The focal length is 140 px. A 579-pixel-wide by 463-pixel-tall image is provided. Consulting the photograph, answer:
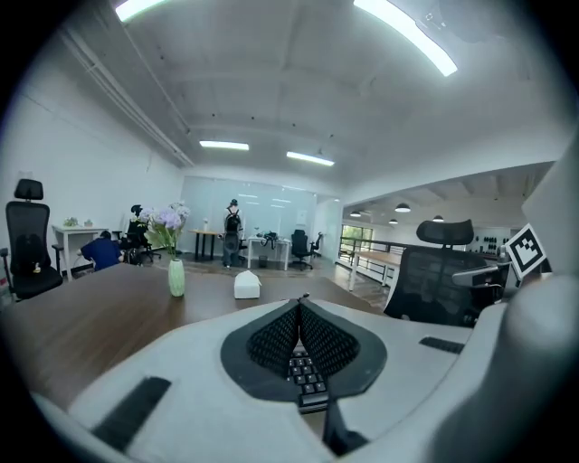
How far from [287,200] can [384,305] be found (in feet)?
10.991

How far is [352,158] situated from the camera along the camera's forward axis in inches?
144.28

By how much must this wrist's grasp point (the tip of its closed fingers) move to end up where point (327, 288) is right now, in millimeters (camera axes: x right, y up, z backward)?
(157, -223, -504)

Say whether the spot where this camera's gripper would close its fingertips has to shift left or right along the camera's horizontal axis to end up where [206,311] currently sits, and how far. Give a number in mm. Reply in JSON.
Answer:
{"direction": "left", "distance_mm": 257}

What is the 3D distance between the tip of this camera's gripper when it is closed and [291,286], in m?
0.533

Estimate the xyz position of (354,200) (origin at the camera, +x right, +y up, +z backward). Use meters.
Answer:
(1.845, 0.920, -3.839)

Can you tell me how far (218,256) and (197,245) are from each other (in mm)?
622

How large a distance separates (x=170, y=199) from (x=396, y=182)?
553.9cm

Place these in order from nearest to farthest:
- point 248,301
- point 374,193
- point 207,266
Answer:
1. point 248,301
2. point 207,266
3. point 374,193

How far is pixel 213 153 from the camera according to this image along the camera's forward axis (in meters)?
3.364

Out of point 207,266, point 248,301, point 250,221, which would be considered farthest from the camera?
point 250,221

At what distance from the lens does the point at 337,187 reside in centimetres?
428.0

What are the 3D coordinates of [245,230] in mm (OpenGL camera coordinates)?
(-1270, 24, -3610)

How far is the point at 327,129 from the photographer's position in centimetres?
279.7

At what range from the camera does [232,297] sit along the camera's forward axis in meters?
0.431

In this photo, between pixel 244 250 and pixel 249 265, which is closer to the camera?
pixel 249 265

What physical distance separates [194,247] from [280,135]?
11.979 ft

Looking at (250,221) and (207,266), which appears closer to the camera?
(207,266)

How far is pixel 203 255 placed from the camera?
3.170 m

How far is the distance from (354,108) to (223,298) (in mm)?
3403

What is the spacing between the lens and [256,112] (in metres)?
2.397

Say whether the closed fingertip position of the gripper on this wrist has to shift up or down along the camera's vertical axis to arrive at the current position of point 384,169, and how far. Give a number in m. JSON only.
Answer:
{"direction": "up", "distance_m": 1.511}

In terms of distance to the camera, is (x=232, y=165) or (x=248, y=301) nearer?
(x=248, y=301)

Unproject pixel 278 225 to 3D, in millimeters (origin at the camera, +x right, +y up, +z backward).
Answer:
(-398, 152, -3830)

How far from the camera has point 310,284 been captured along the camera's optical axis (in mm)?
653

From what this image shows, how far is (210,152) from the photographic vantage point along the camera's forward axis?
3.338 meters

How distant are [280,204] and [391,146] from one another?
3.215 m
